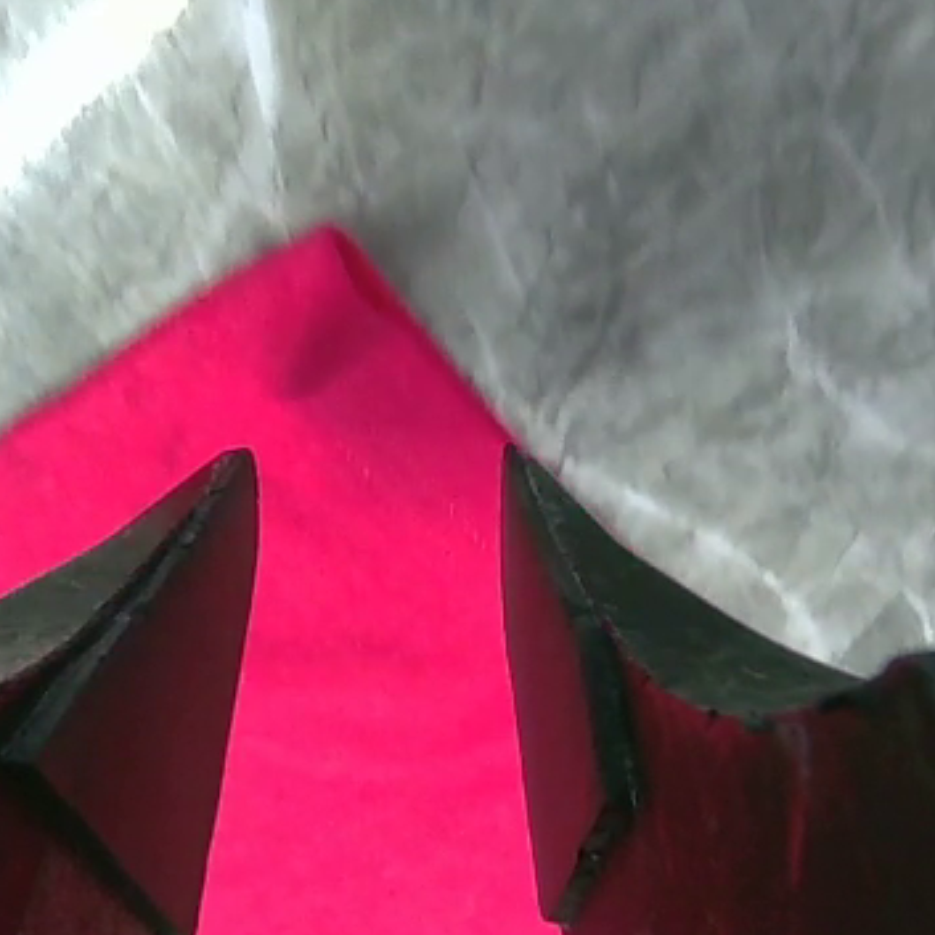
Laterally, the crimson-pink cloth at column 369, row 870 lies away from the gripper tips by 0.3 centimetres to the left.
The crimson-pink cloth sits 21.8 centimetres from the camera.
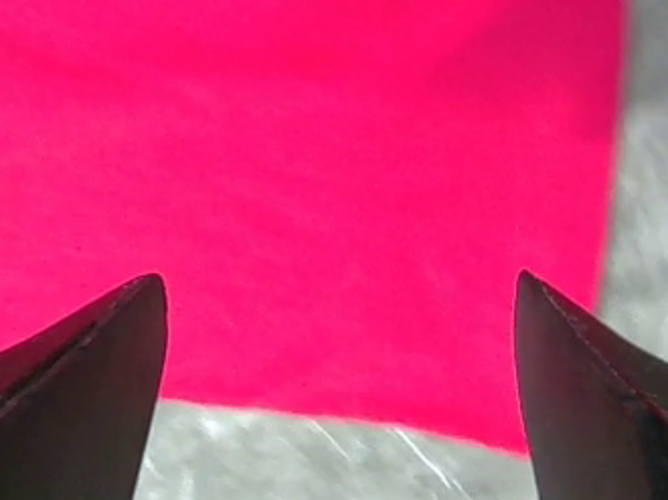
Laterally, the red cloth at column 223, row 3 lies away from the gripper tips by 2.8 centimetres to the left.
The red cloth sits 18.4 centimetres from the camera.
